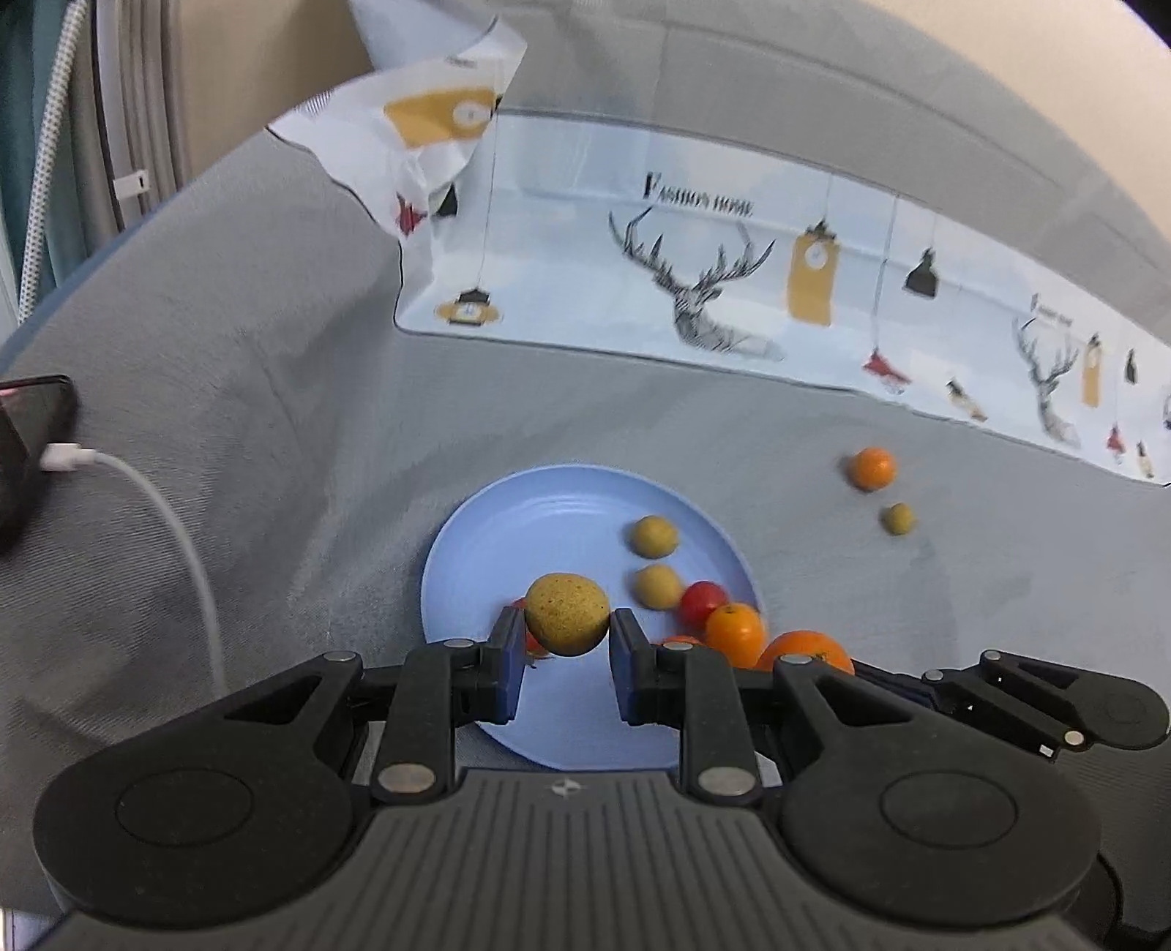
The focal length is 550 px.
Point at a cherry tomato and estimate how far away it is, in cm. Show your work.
Pixel: (701, 599)
Endpoints: (682, 622), (717, 584)
Size in the image = sqrt((717 - 682)^2 + (622 - 584)^2) = 52 px
Real size ≈ 2.9 cm
Depth = focal length * real size / size in the image = 550 * 2.9 / 52 = 30.7 cm
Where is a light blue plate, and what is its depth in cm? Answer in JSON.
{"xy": [534, 523], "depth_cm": 33.2}
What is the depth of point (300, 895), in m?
0.04
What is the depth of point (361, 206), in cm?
34.9
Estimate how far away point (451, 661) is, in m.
0.10
